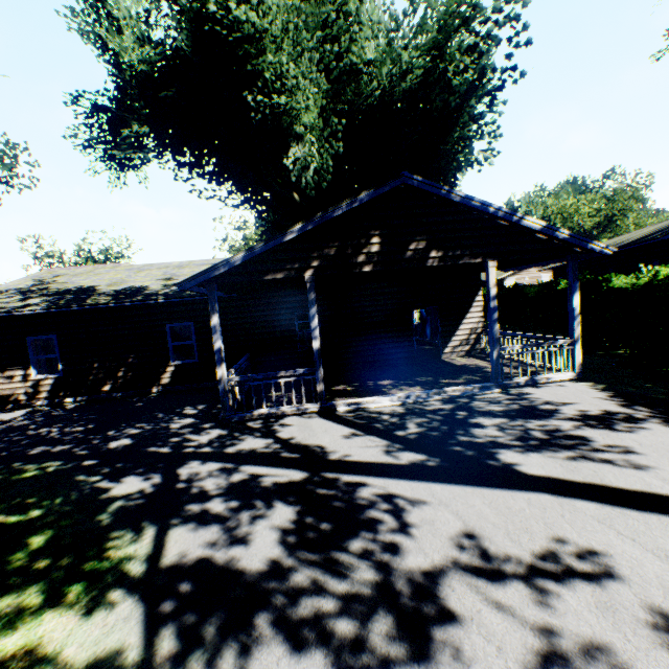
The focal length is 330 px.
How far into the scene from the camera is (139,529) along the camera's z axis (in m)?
4.56

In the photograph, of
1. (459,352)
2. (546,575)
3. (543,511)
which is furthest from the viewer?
(459,352)

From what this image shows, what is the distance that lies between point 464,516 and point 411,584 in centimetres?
129

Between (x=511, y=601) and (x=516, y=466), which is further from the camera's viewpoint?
(x=516, y=466)

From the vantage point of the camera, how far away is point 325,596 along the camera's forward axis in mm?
3234

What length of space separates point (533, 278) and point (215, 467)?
49961mm

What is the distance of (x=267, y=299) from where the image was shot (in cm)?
1345

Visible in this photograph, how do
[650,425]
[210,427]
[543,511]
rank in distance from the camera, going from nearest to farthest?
1. [543,511]
2. [650,425]
3. [210,427]

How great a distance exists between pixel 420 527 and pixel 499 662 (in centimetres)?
158

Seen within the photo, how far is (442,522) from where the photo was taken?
163 inches

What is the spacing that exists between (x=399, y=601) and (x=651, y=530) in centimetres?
297

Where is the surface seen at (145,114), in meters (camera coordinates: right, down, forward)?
(-10.88, -12.69, 19.30)

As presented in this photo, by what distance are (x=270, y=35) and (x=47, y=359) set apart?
1825 centimetres

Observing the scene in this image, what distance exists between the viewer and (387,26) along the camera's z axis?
1603 centimetres

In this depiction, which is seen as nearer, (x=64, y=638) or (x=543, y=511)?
(x=64, y=638)

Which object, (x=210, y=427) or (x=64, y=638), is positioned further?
(x=210, y=427)

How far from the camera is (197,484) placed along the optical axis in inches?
222

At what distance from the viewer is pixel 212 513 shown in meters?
4.77

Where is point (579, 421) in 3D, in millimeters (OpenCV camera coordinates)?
(4961, 1766, 6770)

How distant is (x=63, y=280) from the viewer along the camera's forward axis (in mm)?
15008

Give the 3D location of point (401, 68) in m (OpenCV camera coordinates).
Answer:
(3.14, -12.40, 15.59)

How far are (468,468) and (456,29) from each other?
17149 mm

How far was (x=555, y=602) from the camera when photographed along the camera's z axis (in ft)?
9.69
